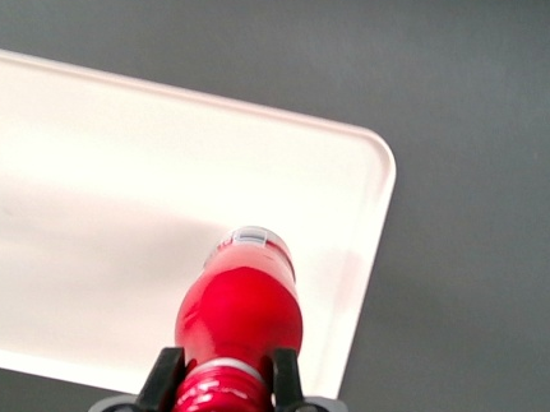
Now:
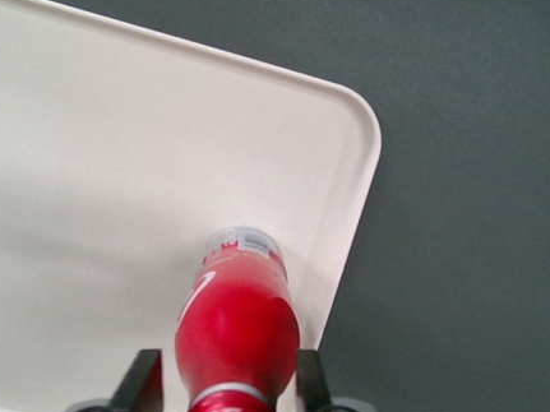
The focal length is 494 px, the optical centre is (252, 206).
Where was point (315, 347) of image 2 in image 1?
[357, 315]
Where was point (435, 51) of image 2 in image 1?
[430, 98]
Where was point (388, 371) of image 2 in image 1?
[411, 328]
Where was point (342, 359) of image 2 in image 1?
[377, 322]
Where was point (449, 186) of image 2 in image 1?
[447, 193]
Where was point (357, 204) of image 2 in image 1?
[381, 211]
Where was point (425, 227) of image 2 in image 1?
[431, 223]
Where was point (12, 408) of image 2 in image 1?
hidden
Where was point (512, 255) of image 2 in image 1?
[496, 238]
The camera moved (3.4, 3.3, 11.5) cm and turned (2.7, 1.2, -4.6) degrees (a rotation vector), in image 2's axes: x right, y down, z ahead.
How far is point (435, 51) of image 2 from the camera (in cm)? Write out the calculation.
In image 1: (430, 98)
Lens distortion: small
Corrected for the turn = (430, 98) rotated by (-2.7, -1.2, 4.6) degrees = (424, 137)
Shift in y = 137 - 51 = 86 px
Pixels from centre = 137 - 206 = -69 px
Depth = (focal length × move down - pixels from centre × move ahead) / shift = (494 × 3.3 - (-69) × 11.5) / 86 = (1630.2 - (-793.5)) / 86 = 2423.7 / 86 = 28.2 cm
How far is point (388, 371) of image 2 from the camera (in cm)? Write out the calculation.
In image 1: (411, 328)
Lens distortion: small
Corrected for the turn = (411, 328) rotated by (-2.7, -1.2, 4.6) degrees = (390, 364)
Shift in y = 364 - 371 = -7 px, too small to triangulate
Depth by eye ≈ 30.9 cm
